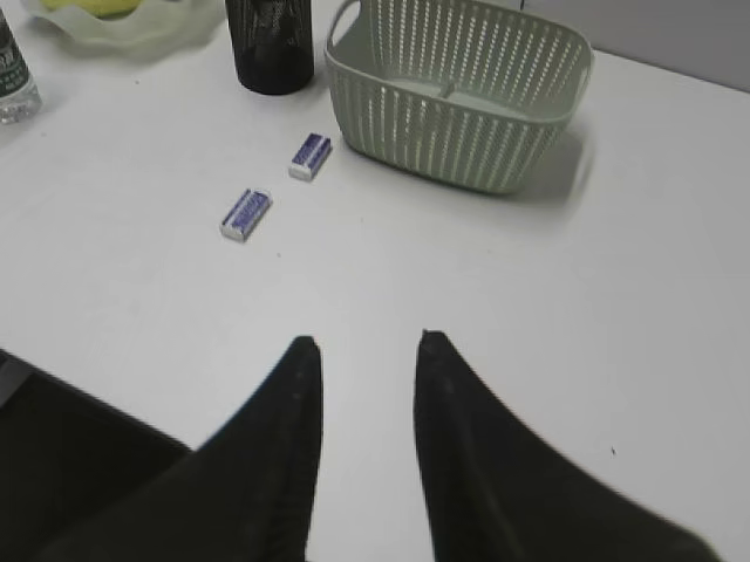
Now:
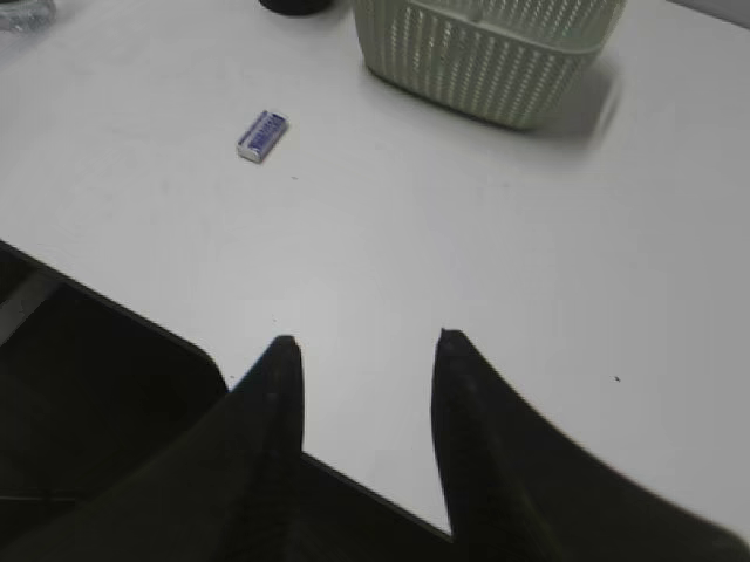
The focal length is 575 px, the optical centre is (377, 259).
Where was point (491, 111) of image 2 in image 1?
[470, 179]
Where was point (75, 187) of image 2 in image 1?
[58, 277]
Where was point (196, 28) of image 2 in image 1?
[178, 112]
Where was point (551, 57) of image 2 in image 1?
[524, 127]
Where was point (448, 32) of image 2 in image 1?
[422, 108]
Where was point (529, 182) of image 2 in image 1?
[511, 246]
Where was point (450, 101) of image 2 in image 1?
[429, 171]
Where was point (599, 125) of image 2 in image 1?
[576, 187]
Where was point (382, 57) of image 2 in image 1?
[360, 134]
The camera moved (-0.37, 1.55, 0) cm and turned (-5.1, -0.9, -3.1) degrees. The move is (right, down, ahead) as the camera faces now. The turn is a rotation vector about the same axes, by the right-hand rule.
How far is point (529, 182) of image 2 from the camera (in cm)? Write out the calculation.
Same point in image 1: (511, 246)
Lens distortion: small
Without the rotation = (511, 246) rotated by (5.1, 0.9, 3.1) degrees = (523, 202)
Parallax in y = 202 - 182 = 20 px
Pixels from centre = 202 - 259 = -57 px
Depth = (focal length * move down - pixels from centre * move ahead) / parallax = (575 * 1.55 - (-57) * 0) / 20 = (891.25 - 0) / 20 = 891.25 / 20 = 44.6 cm
